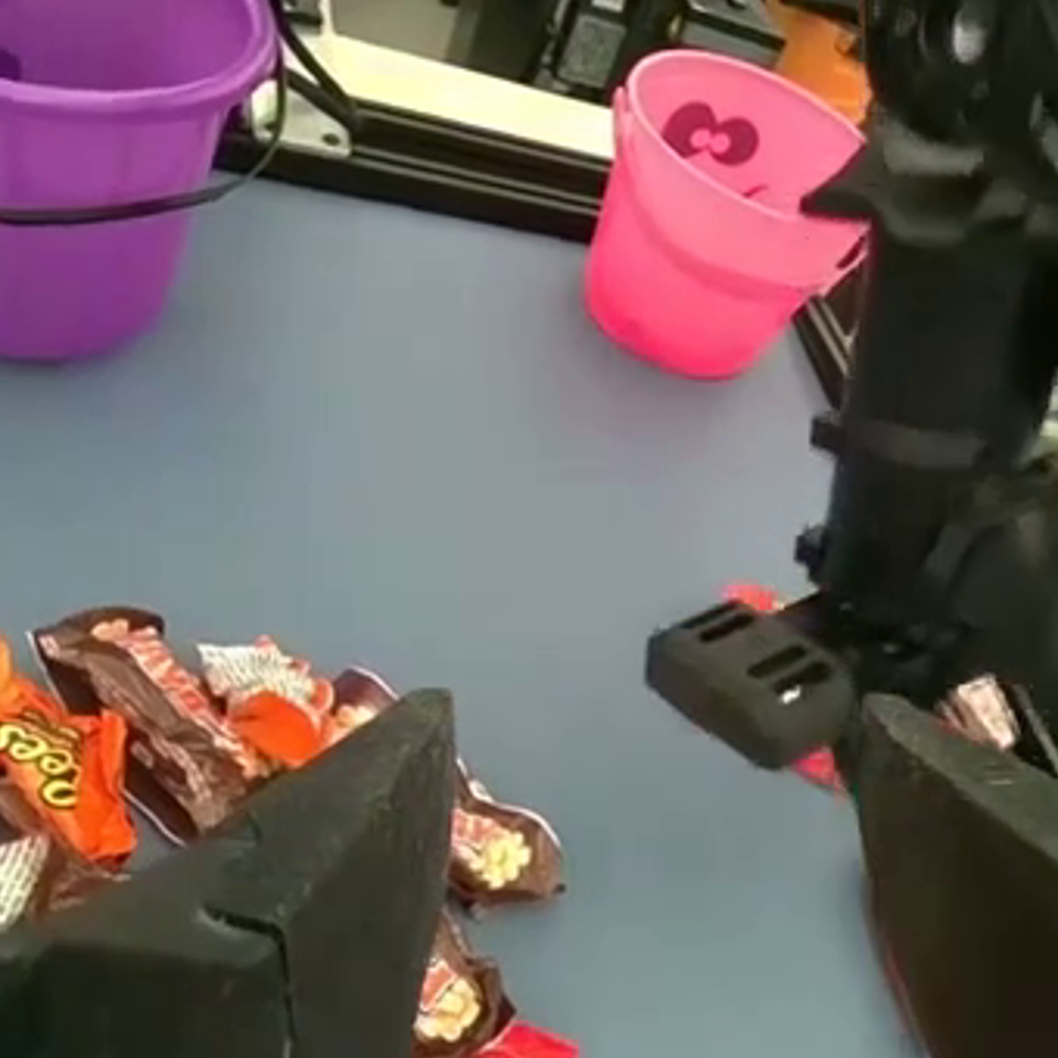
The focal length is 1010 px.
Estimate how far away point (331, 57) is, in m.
0.600
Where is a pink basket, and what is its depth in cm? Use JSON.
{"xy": [723, 206], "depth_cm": 45.8}
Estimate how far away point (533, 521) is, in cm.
43.9
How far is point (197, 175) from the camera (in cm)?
36.0
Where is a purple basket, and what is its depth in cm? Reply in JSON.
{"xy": [17, 144], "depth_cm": 29.8}
